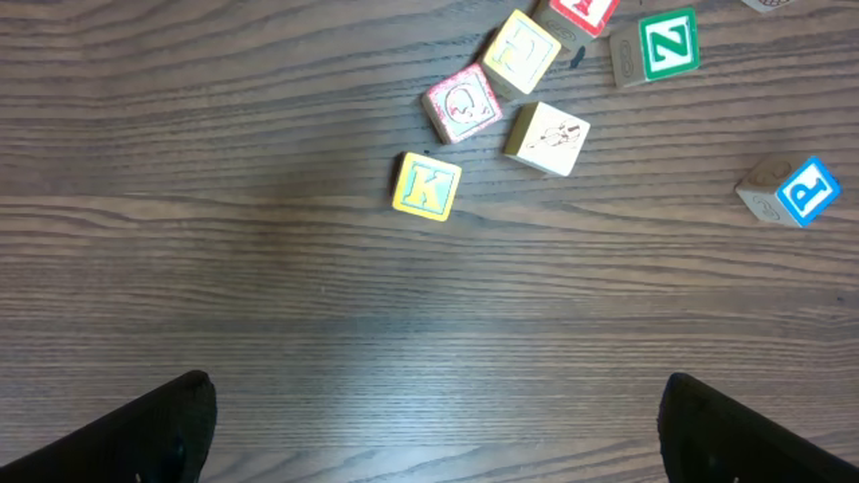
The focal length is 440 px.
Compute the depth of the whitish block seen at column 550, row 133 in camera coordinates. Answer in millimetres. 223
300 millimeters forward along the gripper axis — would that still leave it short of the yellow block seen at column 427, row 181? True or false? False
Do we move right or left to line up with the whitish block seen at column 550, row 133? right
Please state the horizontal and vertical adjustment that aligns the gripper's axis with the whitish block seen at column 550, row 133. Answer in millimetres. right: 62, then up: 24
